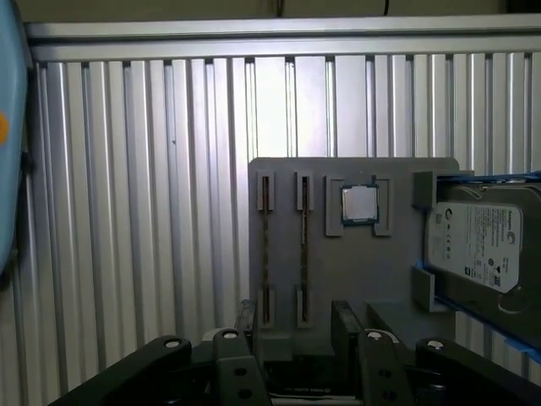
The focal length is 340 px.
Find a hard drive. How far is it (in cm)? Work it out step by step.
Location: (483, 226)
Endpoints: (482, 182), (482, 320)
Span in pixels = 320 - 182 = 138 px
Actual span: about 10.1 cm
Depth = focal length * actual span / span in pixels = 340 * 10.1 / 138 = 24.9 cm
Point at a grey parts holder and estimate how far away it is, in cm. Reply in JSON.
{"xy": [359, 264], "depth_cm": 32.7}
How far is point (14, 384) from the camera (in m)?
0.33
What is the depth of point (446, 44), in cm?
32.6
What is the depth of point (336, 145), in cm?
32.7
